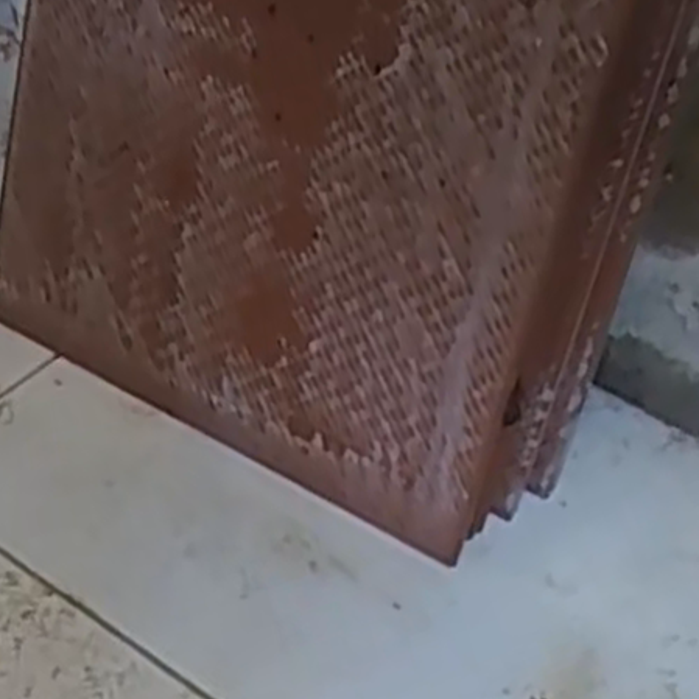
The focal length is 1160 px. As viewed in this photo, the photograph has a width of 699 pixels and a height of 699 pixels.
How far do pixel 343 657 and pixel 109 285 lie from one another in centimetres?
29.6

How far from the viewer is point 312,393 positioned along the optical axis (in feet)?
2.427

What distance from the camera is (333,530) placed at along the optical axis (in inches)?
29.11

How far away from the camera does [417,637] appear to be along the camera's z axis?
0.690 metres

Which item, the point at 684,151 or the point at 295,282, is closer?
the point at 295,282

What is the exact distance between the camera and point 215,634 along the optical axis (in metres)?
0.681

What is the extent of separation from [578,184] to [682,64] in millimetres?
99

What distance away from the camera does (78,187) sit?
2.602ft

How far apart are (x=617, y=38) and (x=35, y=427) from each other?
1.514ft

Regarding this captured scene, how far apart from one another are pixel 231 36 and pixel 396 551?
332 mm

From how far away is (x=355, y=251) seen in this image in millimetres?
694

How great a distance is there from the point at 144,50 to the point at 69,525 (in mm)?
305

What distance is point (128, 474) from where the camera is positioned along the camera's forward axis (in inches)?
29.91

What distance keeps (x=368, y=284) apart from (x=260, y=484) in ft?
0.523

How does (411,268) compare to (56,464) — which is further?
(56,464)

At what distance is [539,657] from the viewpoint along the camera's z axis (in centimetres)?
68.3

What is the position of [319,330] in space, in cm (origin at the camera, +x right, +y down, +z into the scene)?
(-1.9, -1.2, 72.4)

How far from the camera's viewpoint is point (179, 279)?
0.769 m

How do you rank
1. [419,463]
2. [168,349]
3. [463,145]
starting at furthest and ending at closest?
[168,349] > [419,463] > [463,145]

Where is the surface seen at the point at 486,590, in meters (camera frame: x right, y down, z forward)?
(0.083, 0.144, 0.721)

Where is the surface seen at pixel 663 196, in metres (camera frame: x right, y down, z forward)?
(0.208, -0.102, 0.763)

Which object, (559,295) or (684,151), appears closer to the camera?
(559,295)

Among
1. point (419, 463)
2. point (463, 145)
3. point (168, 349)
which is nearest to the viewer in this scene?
point (463, 145)
